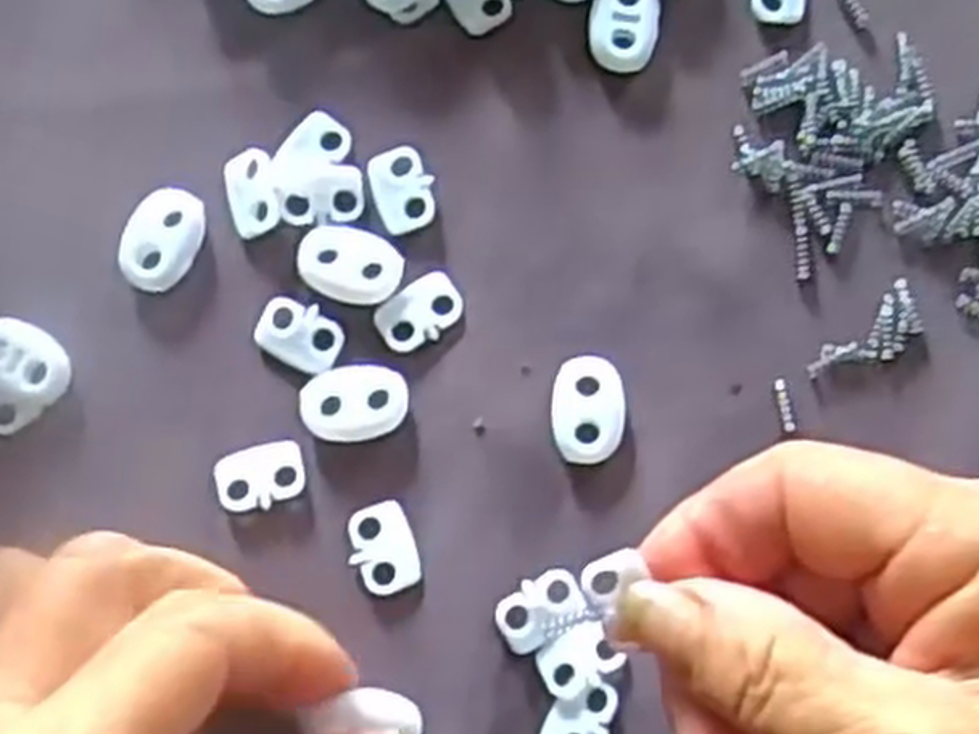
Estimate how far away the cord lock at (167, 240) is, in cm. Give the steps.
Opposite edges: (161, 188), (161, 293)
Actual span ≈ 2.3 cm
Span in the image = 293 − 188 = 105 px
Focal length ≈ 1270 px
Distance from the camera = focal length × actual span / span in the image = 1270 × 2.3 / 105 = 27.8 cm
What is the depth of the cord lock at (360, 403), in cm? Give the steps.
Opposite edges: (298, 403), (409, 403)
Actual span ≈ 2.4 cm
Span in the image = 409 − 298 = 111 px
Distance from the camera = focal length × actual span / span in the image = 1270 × 2.4 / 111 = 27.5 cm
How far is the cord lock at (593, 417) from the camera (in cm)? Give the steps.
Opposite edges: (588, 355), (588, 466)
Actual span ≈ 2.4 cm
Span in the image = 466 − 355 = 111 px
Distance from the camera = focal length × actual span / span in the image = 1270 × 2.4 / 111 = 27.5 cm
